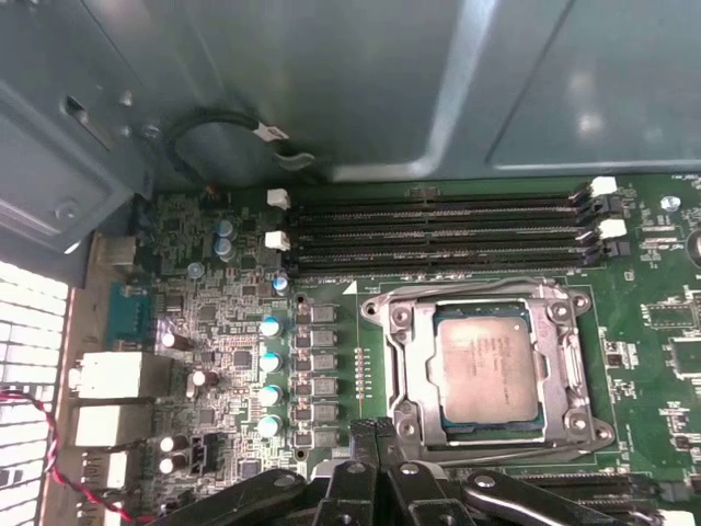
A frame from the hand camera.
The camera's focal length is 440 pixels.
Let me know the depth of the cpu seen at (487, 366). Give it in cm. 18.1
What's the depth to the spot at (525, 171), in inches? 8.2
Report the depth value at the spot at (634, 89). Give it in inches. 6.1
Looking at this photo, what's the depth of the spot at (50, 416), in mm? 152
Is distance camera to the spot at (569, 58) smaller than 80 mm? No.
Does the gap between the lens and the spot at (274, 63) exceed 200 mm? No.
